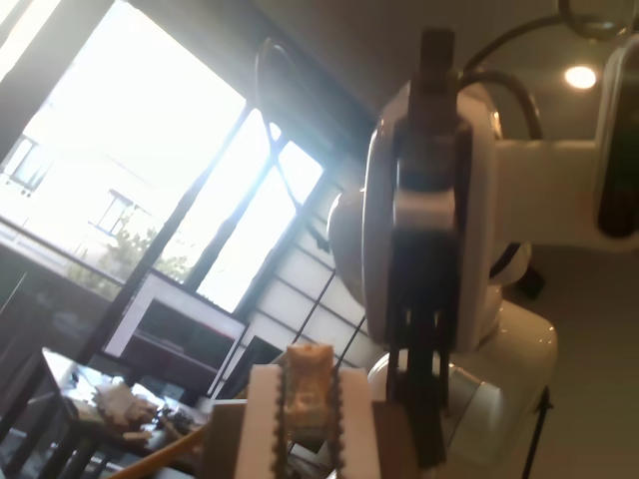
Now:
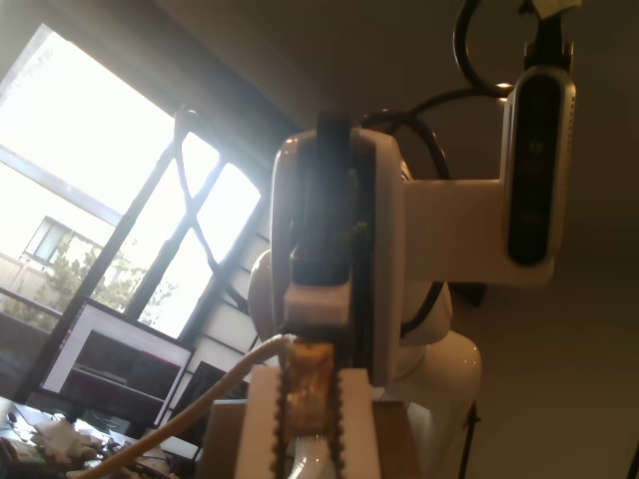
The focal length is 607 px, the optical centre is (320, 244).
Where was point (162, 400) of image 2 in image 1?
[216, 371]
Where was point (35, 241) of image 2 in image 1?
[100, 213]
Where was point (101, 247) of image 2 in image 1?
[162, 222]
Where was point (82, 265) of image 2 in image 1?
[142, 238]
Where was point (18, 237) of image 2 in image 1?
[86, 206]
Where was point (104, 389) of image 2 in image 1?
[161, 356]
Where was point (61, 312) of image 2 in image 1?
[123, 281]
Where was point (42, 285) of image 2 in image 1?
[104, 255]
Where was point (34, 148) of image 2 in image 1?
[104, 120]
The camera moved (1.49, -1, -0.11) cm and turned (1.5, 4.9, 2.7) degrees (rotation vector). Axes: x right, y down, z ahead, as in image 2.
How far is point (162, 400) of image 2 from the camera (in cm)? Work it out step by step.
Match in image 1: (216, 371)
Lens distortion: small
Corrected for the turn = (216, 371) rotated by (-1.5, -4.9, -2.7) degrees = (168, 396)
Disparity in x = 168 − 162 = 6 px, too small to triangulate
Depth ≈ 232.1 cm
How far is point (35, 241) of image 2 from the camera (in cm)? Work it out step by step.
Match in image 1: (100, 213)
Lens distortion: small
Corrected for the turn = (100, 213) rotated by (-1.5, -4.9, -2.7) degrees = (39, 240)
Disparity in x = 39 − 35 = 4 px, too small to triangulate
Depth ≈ 274.0 cm
